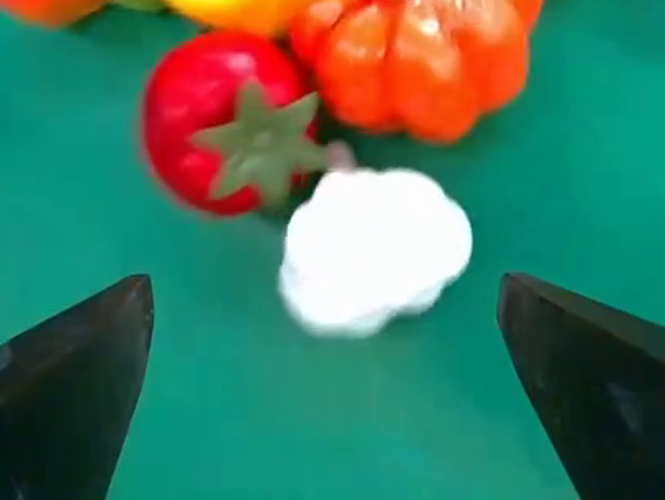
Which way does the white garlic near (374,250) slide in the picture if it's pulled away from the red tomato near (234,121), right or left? right
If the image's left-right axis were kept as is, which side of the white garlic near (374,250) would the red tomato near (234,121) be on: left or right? left
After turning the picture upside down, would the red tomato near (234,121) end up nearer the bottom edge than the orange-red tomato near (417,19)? no
